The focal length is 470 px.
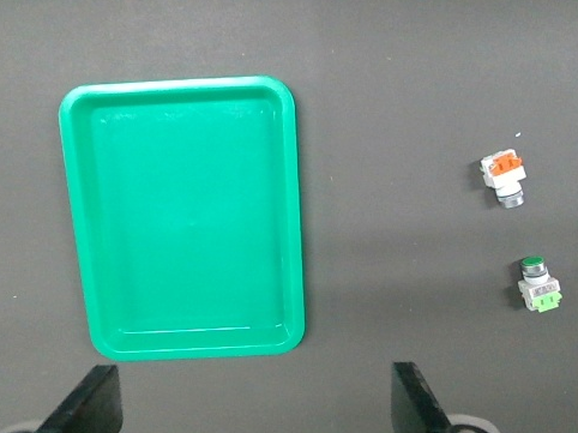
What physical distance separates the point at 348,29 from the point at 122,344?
1.527 ft

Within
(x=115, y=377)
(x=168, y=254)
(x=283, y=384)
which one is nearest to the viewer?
(x=115, y=377)

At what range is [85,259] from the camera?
54.7 centimetres

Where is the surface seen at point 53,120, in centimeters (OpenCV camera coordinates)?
(-27.7, -11.3, 54.2)

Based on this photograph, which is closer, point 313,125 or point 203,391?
point 313,125

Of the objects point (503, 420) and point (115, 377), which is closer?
point (115, 377)

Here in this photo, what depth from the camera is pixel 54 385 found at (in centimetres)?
61.0

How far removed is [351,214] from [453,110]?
17.0cm

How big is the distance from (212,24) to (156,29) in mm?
64

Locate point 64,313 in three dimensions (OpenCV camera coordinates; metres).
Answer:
(-0.288, 0.124, 0.590)

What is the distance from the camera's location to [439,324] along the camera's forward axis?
59.9cm

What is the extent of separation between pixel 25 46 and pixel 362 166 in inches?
16.25

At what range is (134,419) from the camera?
24.42 inches

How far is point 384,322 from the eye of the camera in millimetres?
597

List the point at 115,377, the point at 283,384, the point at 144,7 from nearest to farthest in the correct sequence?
the point at 115,377
the point at 144,7
the point at 283,384

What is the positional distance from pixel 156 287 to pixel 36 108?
0.836 ft

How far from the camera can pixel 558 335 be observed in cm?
60.4

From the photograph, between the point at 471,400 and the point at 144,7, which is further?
the point at 471,400

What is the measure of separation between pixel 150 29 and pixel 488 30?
38.5cm

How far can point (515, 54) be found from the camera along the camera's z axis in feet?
1.751

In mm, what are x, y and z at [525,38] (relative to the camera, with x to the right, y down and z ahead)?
(271, -203, 531)

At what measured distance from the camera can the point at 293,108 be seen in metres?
0.516

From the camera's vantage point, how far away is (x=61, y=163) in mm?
552
